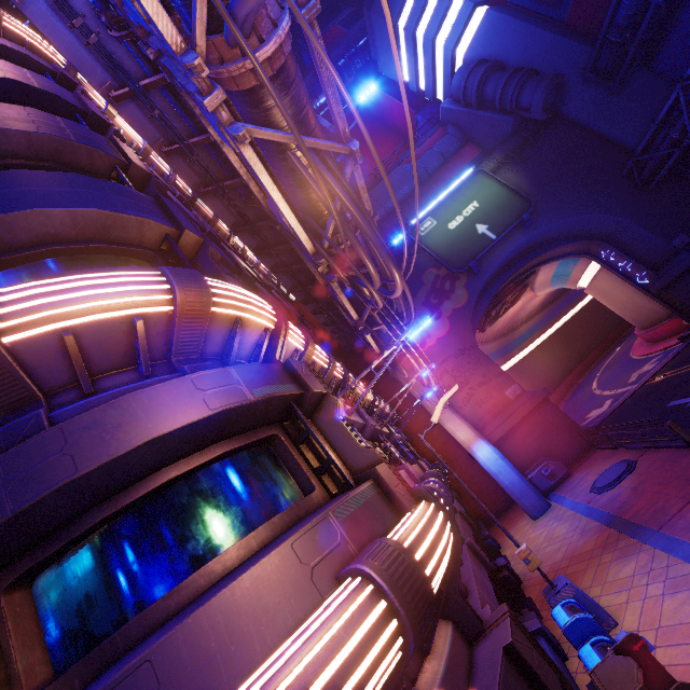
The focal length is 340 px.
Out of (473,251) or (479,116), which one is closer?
(473,251)

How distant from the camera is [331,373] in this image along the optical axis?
10133 millimetres

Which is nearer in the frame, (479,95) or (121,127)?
(121,127)

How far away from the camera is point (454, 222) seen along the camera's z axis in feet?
85.0

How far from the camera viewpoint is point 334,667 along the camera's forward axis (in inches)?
101

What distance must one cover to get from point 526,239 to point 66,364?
2776 cm

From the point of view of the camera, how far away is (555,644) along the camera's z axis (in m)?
8.00

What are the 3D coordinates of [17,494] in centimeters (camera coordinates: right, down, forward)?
(-311, 142, 328)

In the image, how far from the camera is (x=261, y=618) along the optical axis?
303 cm

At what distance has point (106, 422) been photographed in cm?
376

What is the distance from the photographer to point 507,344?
51.4m

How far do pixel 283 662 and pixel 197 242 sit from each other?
7545 millimetres

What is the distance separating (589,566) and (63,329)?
14.0 meters

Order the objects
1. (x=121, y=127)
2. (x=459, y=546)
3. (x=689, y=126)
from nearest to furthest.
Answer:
(x=459, y=546) < (x=121, y=127) < (x=689, y=126)

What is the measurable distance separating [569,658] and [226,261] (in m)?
14.8

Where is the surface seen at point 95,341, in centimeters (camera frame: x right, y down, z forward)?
(-312, -5, 431)

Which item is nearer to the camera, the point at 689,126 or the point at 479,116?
the point at 689,126

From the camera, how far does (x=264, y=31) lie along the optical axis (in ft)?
16.5

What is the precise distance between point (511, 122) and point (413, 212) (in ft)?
30.6

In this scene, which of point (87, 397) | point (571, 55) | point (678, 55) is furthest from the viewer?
point (571, 55)

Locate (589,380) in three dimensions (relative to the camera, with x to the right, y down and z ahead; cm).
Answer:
(3170, 455, 4478)

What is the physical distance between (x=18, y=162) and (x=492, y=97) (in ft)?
99.4

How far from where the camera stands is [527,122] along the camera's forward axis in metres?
27.0
